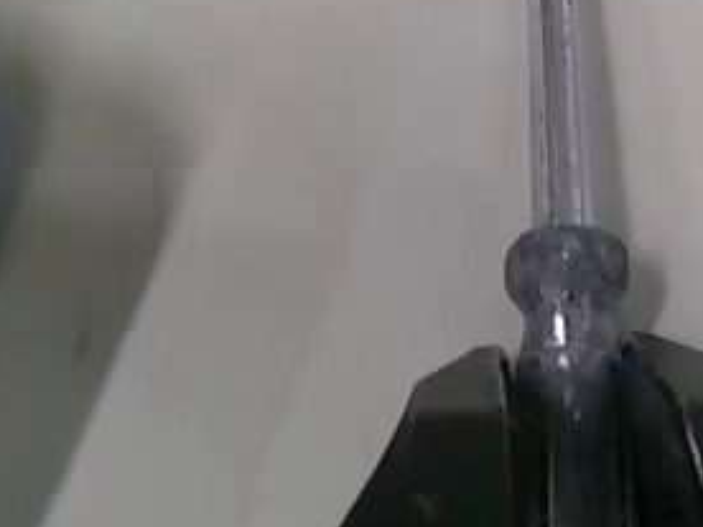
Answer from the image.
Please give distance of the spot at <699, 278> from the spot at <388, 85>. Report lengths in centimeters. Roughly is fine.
About 4cm

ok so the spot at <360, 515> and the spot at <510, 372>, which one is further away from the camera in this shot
The spot at <510, 372>

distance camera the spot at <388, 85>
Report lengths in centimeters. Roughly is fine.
About 11cm

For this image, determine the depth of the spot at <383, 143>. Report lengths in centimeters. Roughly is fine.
About 11cm

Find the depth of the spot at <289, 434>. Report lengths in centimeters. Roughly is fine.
About 10cm

